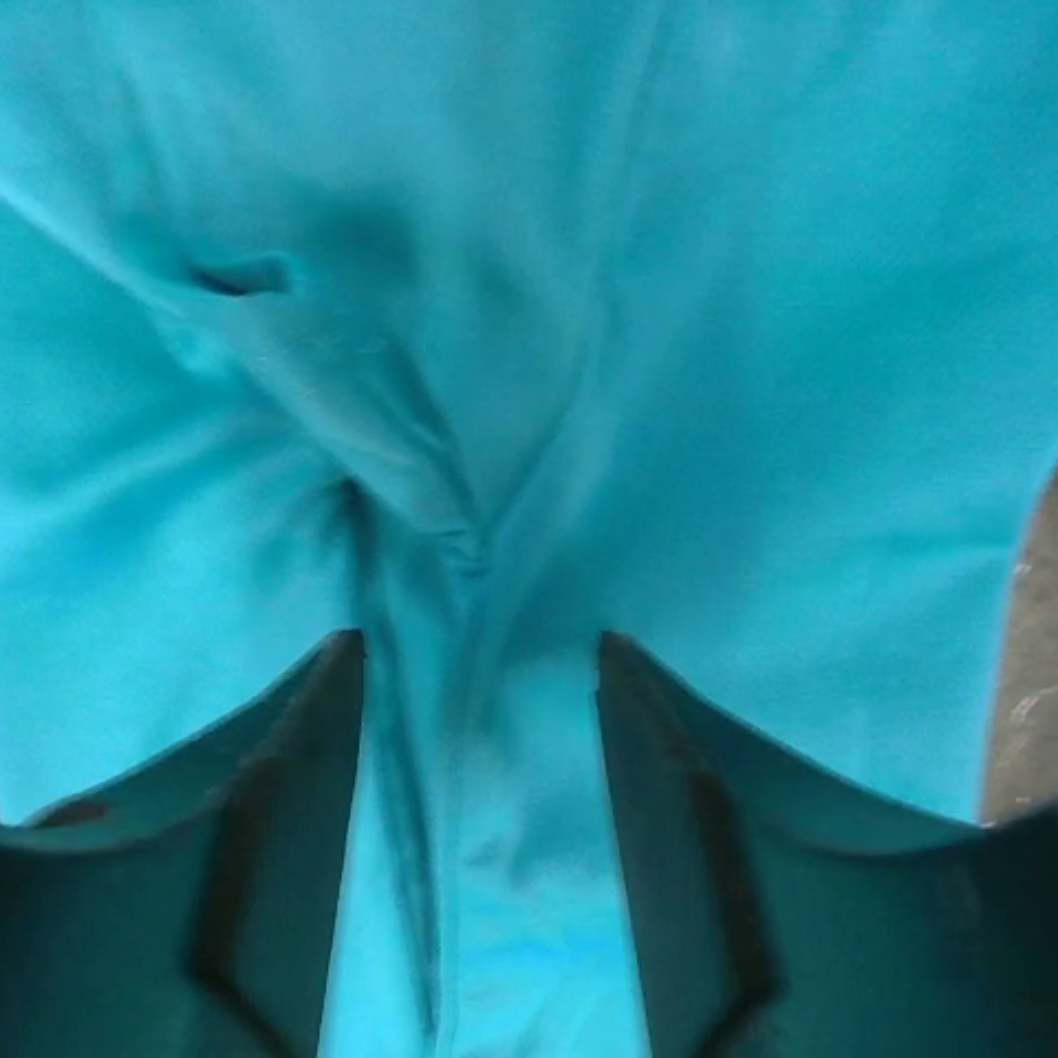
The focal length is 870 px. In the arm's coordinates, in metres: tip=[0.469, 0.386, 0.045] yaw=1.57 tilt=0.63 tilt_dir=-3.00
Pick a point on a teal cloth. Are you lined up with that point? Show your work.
Teal cloth: at (486, 331)
Where the gripper would land if lowered vertically: (485, 625)
Offset right in the picture ≈ 0.001 m
Offset up in the picture ≈ 0.054 m
Picture right, in the arm's axes = (cos(yaw), sin(yaw)) = (cos(1.57), sin(1.57)) = (0.001, 1.000)
Picture up, in the arm's axes = (-sin(yaw), cos(yaw)) = (-1.000, 0.001)
Move = offset right * picture right + offset up * picture up = 0.001 * (0.001, 1.000) + 0.054 * (-1.000, 0.001) = (-0.054, 0.001) m
Target = tip + move = (0.469, 0.386) + (-0.054, 0.001) = (0.415, 0.387) m
Length of the move = sqrt((-0.054)^2 + 0.001^2) = 0.054 m
Lined up (within 0.02 m)? 0.054 >= 0.02, so no
